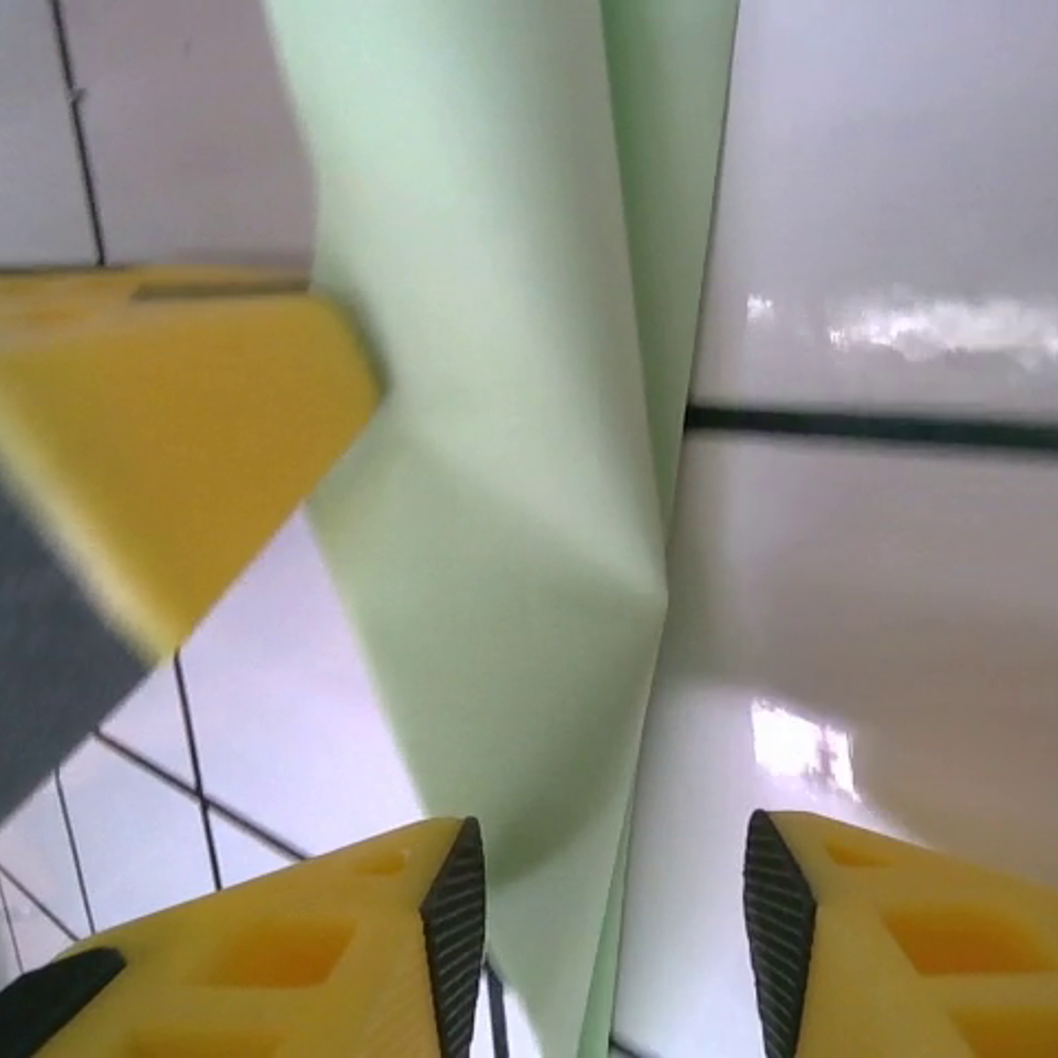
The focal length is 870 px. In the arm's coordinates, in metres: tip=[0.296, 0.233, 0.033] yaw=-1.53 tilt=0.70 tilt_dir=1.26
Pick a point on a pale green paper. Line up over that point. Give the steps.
Pale green paper: pixel (497, 214)
Going straight down, the gripper lands at: (727, 773)
Offset right in the image ≈ -0.013 m
Offset up in the image ≈ 0.067 m
Image right, in the arm's axes = (cos(yaw), sin(yaw)) = (cos(-1.53), sin(-1.53)) = (0.041, -0.999)
Image up, in the arm's axes = (-sin(yaw), cos(yaw)) = (0.999, 0.041)
Move = offset right * image right + offset up * image up = -0.013 * (0.041, -0.999) + 0.067 * (0.999, 0.041) = (0.066, 0.016) m
Goal = tip + move = (0.296, 0.233) + (0.066, 0.016) = (0.362, 0.249) m
Distance to move = sqrt(0.066^2 + 0.016^2) = 0.068 m
Lined up before moving (within 0.02 m)? 0.068 >= 0.02, so no
